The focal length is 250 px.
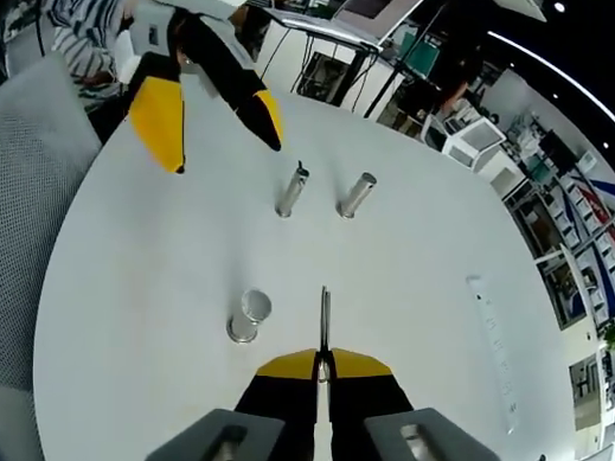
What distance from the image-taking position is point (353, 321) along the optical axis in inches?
9.37

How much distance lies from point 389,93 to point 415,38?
2.085ft

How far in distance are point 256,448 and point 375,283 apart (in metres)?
0.254

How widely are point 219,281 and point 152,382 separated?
0.108 meters

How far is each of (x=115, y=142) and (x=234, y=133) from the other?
17.7cm

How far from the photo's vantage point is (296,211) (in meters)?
0.297

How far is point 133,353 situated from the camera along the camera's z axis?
14.2cm

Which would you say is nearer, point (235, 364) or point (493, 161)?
point (235, 364)

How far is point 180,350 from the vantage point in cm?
16.1

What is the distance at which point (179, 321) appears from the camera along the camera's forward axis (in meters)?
0.174

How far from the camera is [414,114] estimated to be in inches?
82.15

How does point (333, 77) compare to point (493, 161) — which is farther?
point (493, 161)

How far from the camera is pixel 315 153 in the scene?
1.277 ft

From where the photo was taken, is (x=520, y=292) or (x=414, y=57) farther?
(x=414, y=57)

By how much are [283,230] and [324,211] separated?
6.7cm

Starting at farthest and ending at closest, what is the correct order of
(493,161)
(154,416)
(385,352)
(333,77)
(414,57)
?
1. (493,161)
2. (333,77)
3. (414,57)
4. (385,352)
5. (154,416)

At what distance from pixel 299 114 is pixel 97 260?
16.60 inches

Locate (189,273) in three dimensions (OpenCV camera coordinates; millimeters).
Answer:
(-105, 37, 202)

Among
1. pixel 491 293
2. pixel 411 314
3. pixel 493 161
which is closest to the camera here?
pixel 411 314

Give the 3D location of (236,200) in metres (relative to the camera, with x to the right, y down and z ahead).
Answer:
(-0.079, -0.033, 0.271)

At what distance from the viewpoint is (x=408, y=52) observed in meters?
1.329

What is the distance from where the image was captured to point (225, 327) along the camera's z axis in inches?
7.39

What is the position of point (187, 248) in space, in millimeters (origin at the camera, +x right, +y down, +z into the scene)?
(-111, 16, 215)
